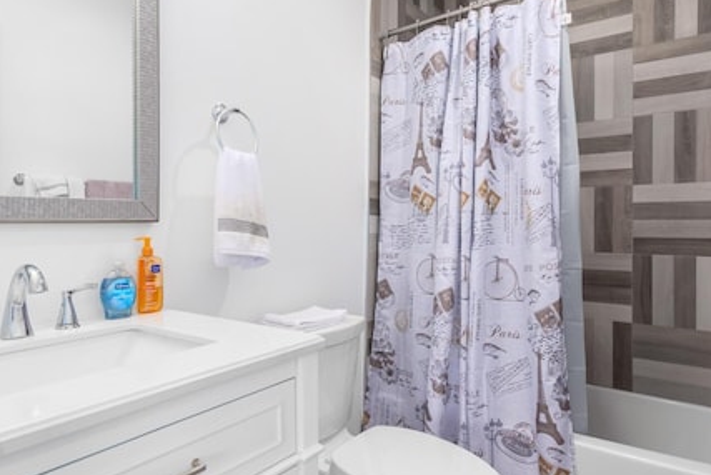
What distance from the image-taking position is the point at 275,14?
1684mm

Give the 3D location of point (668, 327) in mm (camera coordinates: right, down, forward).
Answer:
(1321, 379, 2189)

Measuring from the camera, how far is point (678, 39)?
2.14 m

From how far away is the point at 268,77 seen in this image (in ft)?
5.44

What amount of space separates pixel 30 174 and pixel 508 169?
4.81 feet

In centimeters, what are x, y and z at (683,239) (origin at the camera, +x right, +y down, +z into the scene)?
(136, 0, 215)

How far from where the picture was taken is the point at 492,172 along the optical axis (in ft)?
5.96

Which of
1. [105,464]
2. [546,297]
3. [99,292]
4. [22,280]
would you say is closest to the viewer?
[105,464]

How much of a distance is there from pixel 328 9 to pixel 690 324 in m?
1.96

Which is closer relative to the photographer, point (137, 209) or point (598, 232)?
point (137, 209)

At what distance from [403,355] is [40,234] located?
4.80 ft

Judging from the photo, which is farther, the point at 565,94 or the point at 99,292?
the point at 565,94

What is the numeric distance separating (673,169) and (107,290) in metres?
2.21

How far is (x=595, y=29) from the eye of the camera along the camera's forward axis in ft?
7.67

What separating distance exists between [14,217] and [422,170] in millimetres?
1438

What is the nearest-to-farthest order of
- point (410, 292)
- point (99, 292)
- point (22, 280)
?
point (22, 280) → point (99, 292) → point (410, 292)

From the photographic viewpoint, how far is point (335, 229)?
198 cm

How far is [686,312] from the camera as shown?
214 cm

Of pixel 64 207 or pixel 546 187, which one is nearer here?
pixel 64 207

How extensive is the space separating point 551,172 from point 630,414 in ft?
3.89

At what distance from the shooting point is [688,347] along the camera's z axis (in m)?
2.15

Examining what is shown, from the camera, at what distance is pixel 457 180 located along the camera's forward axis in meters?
1.88

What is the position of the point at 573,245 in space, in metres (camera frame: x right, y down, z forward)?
(0.75, 0.03, 1.76)
